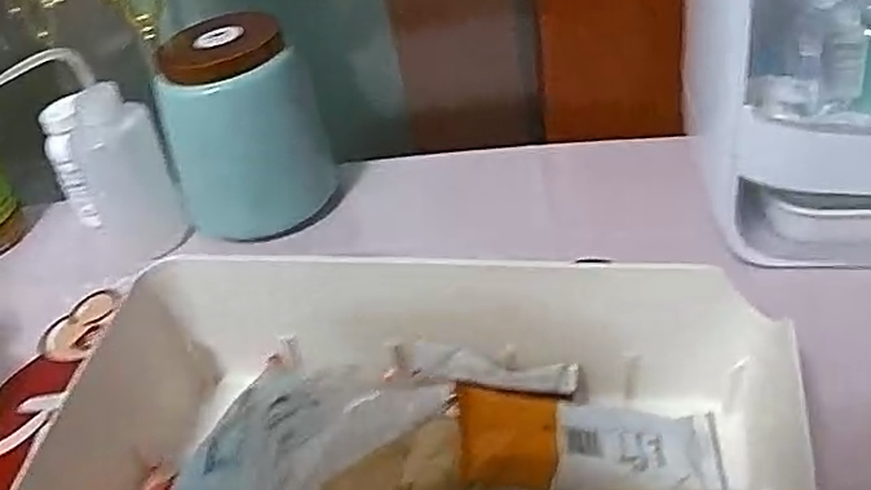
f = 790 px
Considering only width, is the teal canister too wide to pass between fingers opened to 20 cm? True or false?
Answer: False.
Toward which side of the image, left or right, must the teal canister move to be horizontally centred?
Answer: Right.
